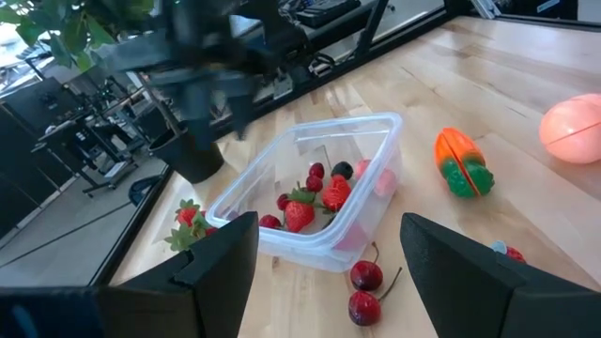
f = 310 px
Operator: How much more distant from the viewpoint is the spot at pixel 59,232 than the spot at pixel 152,36?
A: 2955 mm
B: 4914 mm
C: 1777 mm
Robot: A
Operator: What distance separates the spot at pixel 31,171 from the camera?
A: 3502 mm
B: 5904 mm
C: 1232 mm
D: 2077 mm
Robot: A
Operator: Report the depth value at the spot at pixel 516,87.
A: 528 mm
B: 357 mm
C: 782 mm
D: 1157 mm
Robot: B
Operator: How far does the spot at pixel 516,32 lie from the point of view of this shot?
A: 930 mm
B: 470 mm
Robot: B
